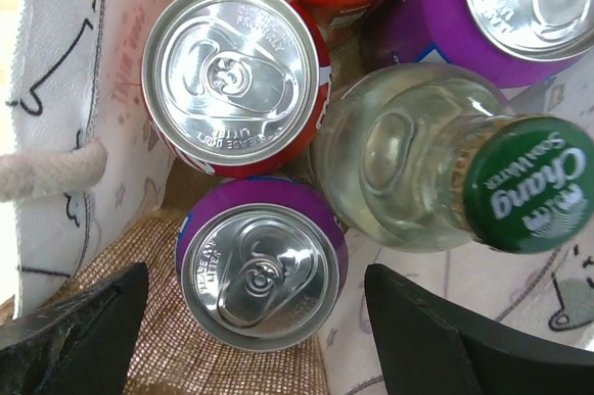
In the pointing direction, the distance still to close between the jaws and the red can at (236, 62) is 3.0 centimetres.
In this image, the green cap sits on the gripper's right.
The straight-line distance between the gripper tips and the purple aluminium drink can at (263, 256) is 1.7 centimetres.
